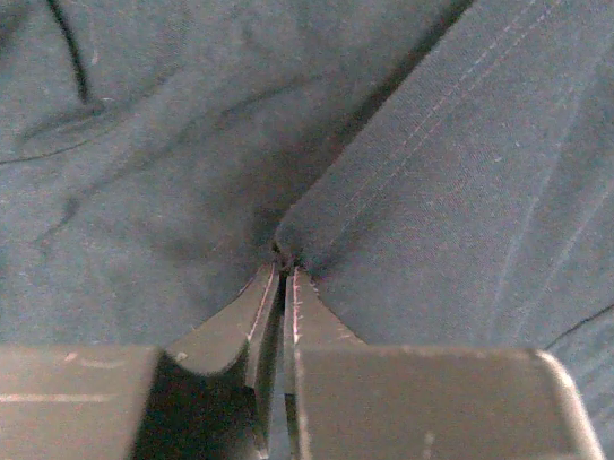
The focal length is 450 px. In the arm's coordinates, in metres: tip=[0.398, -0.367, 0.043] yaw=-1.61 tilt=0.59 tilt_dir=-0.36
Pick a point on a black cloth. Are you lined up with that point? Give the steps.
Black cloth: pixel (398, 120)
Spot straight below the gripper: (282, 272)
Error right in the image ≈ 0.045 m
Error up in the image ≈ 0.049 m
Image right, in the arm's axes = (cos(yaw), sin(yaw)) = (cos(-1.61), sin(-1.61)) = (-0.039, -0.999)
Image up, in the arm's axes = (-sin(yaw), cos(yaw)) = (0.999, -0.039)
Move = error right × image right + error up × image up = 0.045 × (-0.039, -0.999) + 0.049 × (0.999, -0.039) = (0.047, -0.047) m
Target = tip + move = (0.398, -0.367) + (0.047, -0.047) = (0.445, -0.414) m
Distance to move = √(0.047² + (-0.047)²) = 0.066 m
Lined up (within 0.02 m)? 0.066 ≥ 0.02, so no
